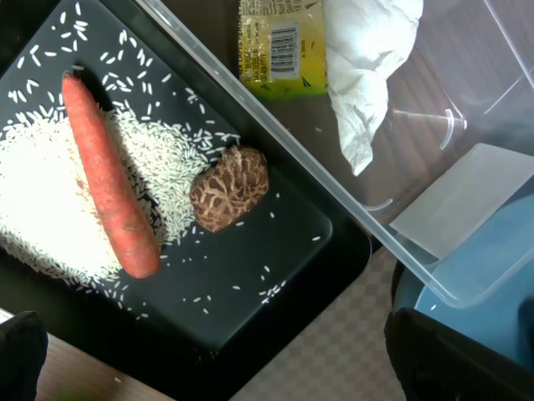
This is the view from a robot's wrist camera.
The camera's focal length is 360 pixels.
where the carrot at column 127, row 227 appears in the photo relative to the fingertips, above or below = above
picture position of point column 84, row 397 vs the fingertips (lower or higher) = lower
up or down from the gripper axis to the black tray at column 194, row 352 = down
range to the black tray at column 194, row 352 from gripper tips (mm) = 235
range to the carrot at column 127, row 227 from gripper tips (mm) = 146
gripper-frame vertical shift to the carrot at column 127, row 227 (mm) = 44 down
